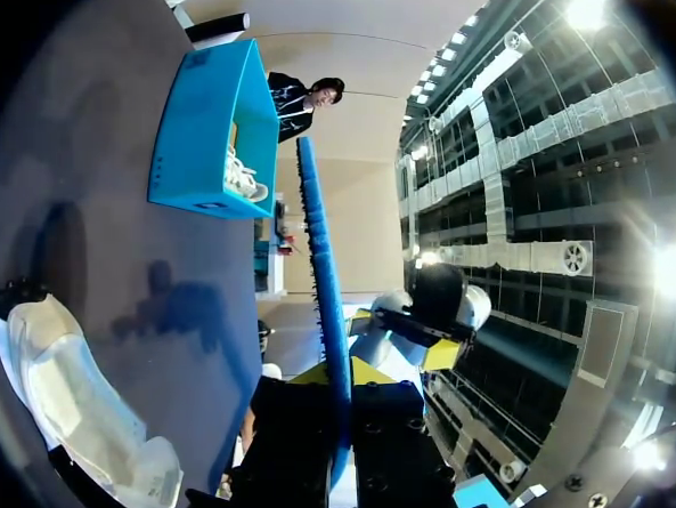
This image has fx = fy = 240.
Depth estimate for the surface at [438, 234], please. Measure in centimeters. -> That's 623.8 cm.
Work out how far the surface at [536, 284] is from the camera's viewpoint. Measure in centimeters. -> 337.1 cm or so.
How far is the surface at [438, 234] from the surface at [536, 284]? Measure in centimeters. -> roughly 321.2 cm
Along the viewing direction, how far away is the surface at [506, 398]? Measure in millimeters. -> It's about 3473 mm away.
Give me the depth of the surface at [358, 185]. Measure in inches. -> Roughly 101.1 in from the viewpoint.
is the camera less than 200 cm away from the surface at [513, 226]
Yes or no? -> no
